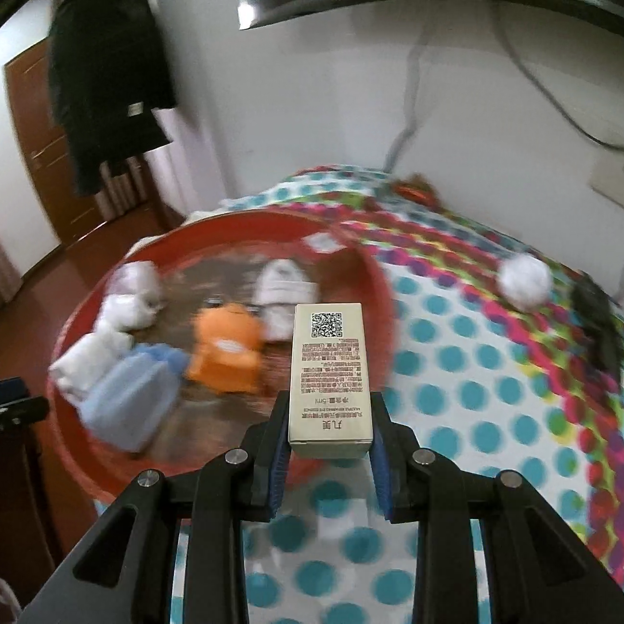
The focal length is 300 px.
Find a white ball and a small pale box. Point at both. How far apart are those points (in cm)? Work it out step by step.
White ball: pixel (523, 282), depth ≈ 22.4 cm
Small pale box: pixel (328, 364), depth ≈ 11.1 cm
Gap across the image ≈ 18.2 cm
Depth gap = 22.4 - 11.1 = 11.3 cm
Straight-line distance = √(gap across the image² + depth gap²) = √(18.2² + 11.3²) = 21.4 cm
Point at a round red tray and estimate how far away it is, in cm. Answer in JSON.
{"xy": [381, 287], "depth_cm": 21.7}
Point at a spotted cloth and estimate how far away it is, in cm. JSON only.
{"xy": [450, 393], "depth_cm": 19.8}
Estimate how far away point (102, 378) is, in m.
0.184
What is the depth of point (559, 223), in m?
0.262
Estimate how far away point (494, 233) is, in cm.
33.0
